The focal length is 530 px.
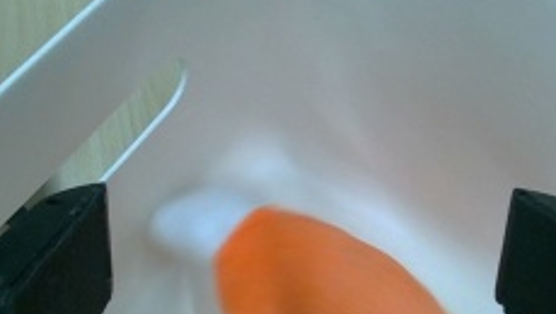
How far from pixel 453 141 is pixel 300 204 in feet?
0.249

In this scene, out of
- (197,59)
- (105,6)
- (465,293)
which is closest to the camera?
(105,6)

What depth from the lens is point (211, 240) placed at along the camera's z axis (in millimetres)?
238

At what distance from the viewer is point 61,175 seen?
0.872 ft

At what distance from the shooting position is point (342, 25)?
0.663 ft

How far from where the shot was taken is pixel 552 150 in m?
0.199

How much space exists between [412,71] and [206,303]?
131 mm

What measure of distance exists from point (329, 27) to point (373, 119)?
4.9 centimetres

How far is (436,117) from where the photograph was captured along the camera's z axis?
217 millimetres

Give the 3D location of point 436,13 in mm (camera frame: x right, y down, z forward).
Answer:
(53, -48, 181)

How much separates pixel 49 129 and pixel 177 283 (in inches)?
4.70

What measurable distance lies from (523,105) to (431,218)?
76 millimetres

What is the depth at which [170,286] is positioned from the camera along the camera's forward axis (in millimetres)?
231

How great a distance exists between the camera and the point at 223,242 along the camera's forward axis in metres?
0.230

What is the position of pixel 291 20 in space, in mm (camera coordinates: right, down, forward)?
(5, -51, 199)

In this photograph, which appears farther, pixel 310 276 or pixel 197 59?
pixel 310 276

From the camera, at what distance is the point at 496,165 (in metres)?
0.216

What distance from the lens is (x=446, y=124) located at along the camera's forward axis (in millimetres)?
216

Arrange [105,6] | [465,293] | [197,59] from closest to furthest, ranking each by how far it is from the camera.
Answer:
1. [105,6]
2. [197,59]
3. [465,293]

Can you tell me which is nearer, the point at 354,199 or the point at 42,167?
the point at 42,167

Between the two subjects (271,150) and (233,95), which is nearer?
(233,95)

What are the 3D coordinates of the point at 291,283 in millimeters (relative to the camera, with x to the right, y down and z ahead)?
(5, 50, 207)

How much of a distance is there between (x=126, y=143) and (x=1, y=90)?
0.535ft
